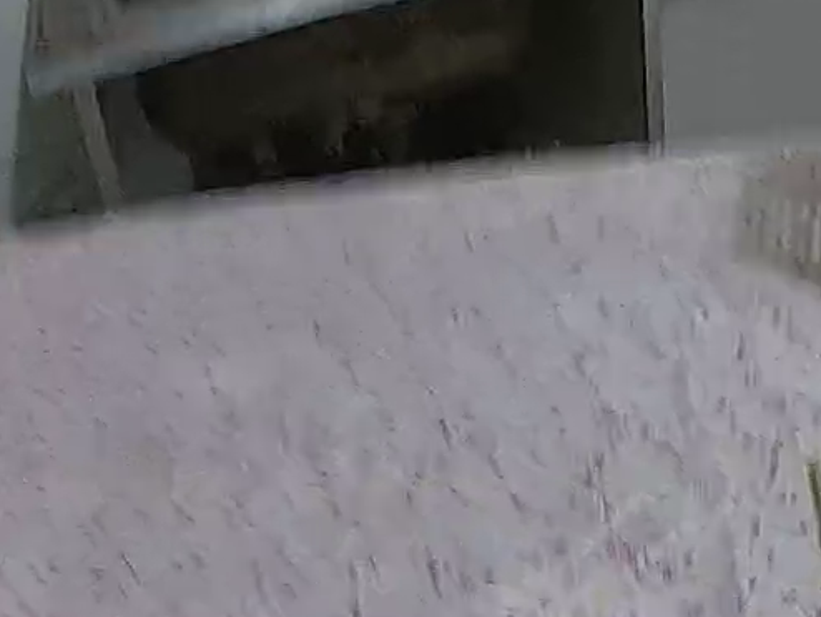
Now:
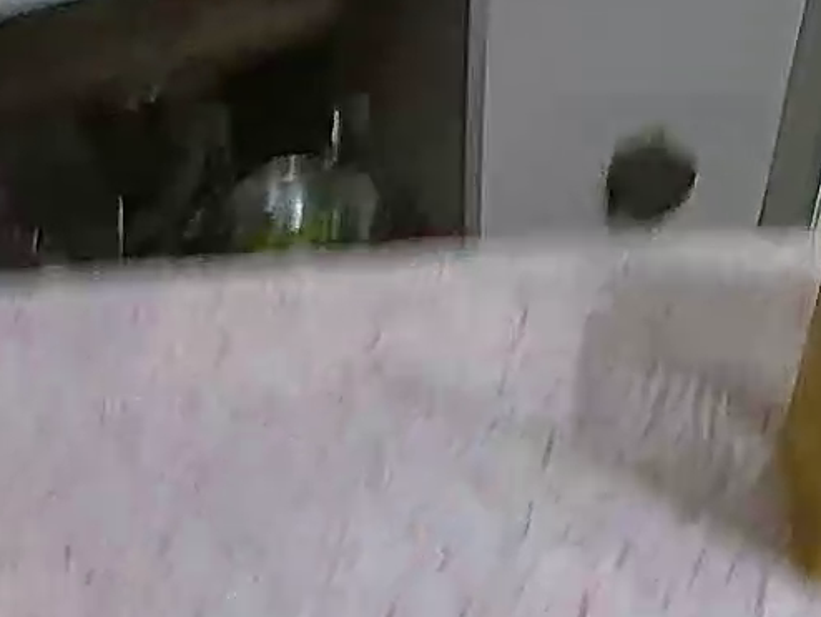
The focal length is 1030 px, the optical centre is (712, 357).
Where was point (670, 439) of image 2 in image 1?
[815, 243]
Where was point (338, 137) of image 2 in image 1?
hidden
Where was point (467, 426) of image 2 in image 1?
[648, 244]
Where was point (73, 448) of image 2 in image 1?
[322, 275]
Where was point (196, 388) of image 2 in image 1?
[426, 235]
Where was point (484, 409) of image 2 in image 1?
[662, 234]
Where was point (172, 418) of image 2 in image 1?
[405, 252]
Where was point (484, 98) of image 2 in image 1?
[663, 117]
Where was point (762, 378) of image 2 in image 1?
out of view
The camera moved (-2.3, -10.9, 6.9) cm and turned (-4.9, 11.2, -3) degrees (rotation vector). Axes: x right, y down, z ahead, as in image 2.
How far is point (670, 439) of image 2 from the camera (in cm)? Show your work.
Same point in image 1: (815, 243)
Lens distortion: small
With the camera's turn undone = (815, 243) rotated by (4.9, -11.2, 3) degrees = (621, 153)
Parallax in y = 153 - 439 = -286 px
Pixels from centre = 153 - 357 = -204 px
Depth = (focal length * move down - pixels from centre * move ahead) / parallax = (1030 * (-10.9) - (-204) * 6.9) / (-286) = (-11227 - (-1407.6)) / (-286) = -9819.4 / (-286) = 34.3 cm
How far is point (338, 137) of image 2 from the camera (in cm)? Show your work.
Same point in image 1: hidden, so can't triangulate
Depth by eye ~ 123.3 cm
